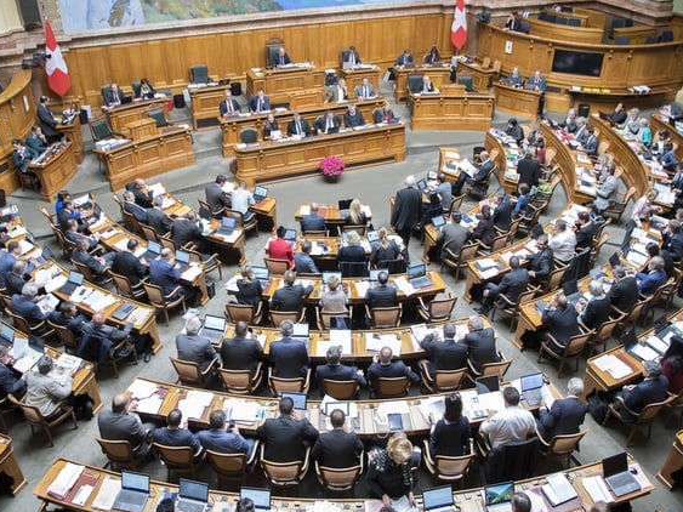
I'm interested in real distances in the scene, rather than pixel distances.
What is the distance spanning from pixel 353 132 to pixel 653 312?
8.32 meters

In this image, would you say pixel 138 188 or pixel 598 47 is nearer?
pixel 138 188

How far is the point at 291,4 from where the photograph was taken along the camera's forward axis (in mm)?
19886

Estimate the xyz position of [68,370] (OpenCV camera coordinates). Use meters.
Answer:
(-3.65, 1.53, 8.33)

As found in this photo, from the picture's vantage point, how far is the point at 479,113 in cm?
1848

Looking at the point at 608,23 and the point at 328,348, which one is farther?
the point at 608,23

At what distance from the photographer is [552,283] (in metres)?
10.8

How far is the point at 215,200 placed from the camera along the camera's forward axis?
12.9 m

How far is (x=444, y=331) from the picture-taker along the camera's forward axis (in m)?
8.31

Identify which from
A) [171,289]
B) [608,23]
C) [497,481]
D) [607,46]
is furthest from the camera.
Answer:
[608,23]

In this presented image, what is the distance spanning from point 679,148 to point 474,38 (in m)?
9.16

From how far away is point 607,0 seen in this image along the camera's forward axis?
22.8 m

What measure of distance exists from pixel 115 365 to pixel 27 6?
38.5 ft

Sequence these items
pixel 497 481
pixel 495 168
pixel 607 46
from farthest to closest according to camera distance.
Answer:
pixel 607 46, pixel 495 168, pixel 497 481

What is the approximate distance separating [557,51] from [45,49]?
48.8 ft

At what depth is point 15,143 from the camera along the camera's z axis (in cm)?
1426

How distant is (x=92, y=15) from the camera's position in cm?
1760

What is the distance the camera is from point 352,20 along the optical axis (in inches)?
818

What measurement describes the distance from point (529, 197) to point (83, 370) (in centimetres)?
955

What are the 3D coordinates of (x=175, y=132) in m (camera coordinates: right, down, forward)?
(-4.25, -3.14, 15.93)

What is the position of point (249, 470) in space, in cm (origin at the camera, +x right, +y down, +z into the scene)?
(-107, 247, 726)

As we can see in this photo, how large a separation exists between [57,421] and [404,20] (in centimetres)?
1780

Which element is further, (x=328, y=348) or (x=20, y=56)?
(x=20, y=56)
